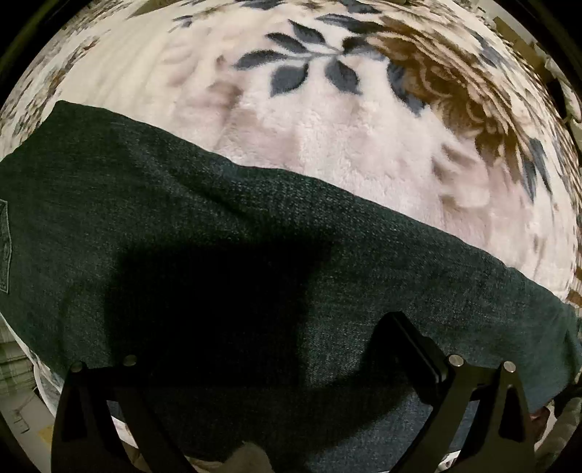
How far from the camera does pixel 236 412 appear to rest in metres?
0.076

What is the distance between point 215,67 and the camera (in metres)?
0.077

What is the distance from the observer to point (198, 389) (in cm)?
7.6

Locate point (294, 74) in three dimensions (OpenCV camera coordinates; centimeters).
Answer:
(0.1, -7.8, 7.9)

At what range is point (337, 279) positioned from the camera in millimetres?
81

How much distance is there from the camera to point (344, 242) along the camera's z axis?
8.0 cm

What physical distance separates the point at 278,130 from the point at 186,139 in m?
0.040

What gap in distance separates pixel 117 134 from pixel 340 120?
10.7cm

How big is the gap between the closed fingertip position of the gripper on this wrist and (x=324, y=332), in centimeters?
5.0

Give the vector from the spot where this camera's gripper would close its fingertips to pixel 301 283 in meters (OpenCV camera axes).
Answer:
(0.003, -0.021, -0.049)

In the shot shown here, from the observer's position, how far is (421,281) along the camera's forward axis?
8.2 centimetres

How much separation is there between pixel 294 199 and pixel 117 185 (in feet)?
0.269

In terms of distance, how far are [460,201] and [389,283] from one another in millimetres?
50

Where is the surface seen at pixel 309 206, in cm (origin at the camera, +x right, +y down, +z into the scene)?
(0.6, -1.4, 7.8)

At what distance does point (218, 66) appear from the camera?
7.7 cm

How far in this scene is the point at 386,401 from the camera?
8.2 cm

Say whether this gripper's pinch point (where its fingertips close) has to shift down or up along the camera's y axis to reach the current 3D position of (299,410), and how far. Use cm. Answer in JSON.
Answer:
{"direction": "down", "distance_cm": 3.7}

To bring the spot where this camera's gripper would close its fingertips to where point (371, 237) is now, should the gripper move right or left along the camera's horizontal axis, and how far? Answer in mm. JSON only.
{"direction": "right", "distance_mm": 30}

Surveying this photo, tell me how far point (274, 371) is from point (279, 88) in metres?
0.118

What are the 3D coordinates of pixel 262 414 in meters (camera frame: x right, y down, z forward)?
(-0.014, 0.074, 0.077)

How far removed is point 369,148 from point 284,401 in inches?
4.31

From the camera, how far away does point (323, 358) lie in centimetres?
8.2
